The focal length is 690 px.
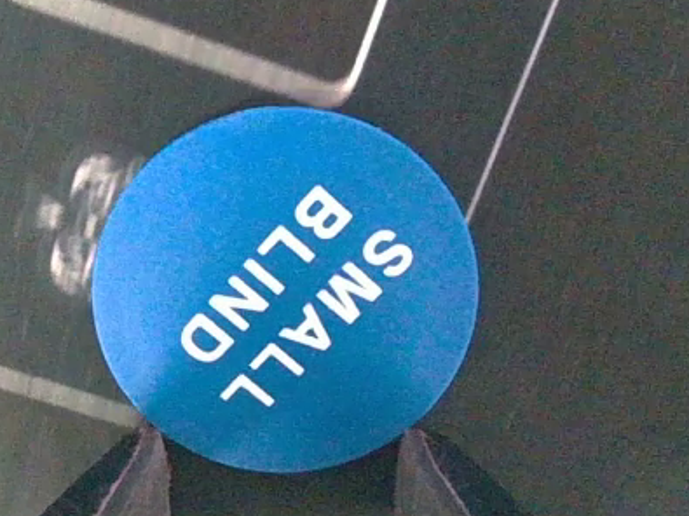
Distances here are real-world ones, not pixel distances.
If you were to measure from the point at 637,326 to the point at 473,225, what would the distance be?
27mm

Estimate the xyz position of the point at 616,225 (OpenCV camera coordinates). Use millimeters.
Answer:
(36, -4, 94)

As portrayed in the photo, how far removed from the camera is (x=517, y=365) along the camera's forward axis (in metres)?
0.097

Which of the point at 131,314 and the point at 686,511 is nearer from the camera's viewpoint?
the point at 131,314

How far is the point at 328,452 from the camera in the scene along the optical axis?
8.9cm

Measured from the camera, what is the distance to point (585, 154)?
0.299 ft

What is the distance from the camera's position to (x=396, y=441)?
0.320 ft

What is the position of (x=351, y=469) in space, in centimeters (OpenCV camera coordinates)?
(0.1, 3.0, 9.8)

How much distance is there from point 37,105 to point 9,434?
0.046m

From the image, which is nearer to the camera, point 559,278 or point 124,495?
point 124,495

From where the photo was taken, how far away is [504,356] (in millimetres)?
97

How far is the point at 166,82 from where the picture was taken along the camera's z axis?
82mm

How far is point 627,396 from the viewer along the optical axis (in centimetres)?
10.0

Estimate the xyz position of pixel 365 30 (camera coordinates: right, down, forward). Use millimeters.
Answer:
(3, -28, 84)

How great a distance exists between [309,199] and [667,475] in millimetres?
67

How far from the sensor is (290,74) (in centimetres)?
8.4

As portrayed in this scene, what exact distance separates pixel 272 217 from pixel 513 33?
38 millimetres

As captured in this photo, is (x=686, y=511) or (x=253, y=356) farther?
(x=686, y=511)

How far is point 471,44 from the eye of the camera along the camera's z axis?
0.086 m

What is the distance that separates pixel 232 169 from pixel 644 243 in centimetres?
5.6

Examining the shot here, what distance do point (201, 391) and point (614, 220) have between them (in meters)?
0.058
